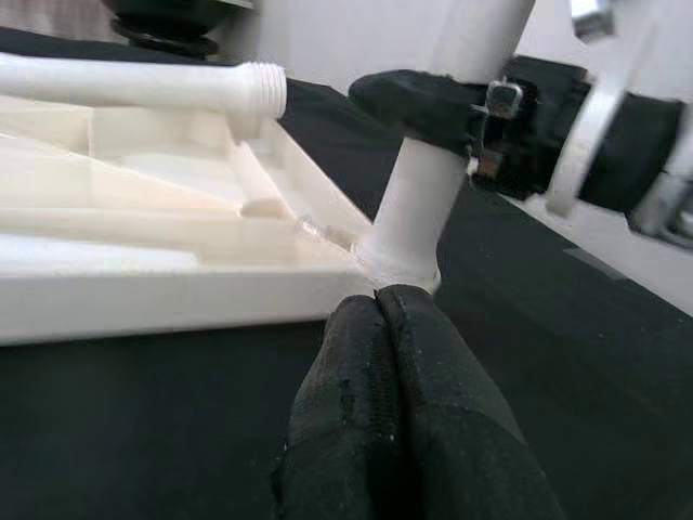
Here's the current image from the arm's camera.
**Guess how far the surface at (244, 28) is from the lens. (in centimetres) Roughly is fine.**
Roughly 103 cm.

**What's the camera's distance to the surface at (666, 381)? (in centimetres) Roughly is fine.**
Close to 31 cm.

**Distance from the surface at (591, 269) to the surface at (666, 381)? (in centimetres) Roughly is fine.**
It comes to 16 cm.

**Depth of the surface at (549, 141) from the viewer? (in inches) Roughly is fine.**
It's roughly 7 in from the lens.

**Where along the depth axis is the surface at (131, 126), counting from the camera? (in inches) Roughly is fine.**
The camera is 14 in from the surface at (131, 126).

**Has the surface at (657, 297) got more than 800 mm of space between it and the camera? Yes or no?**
No

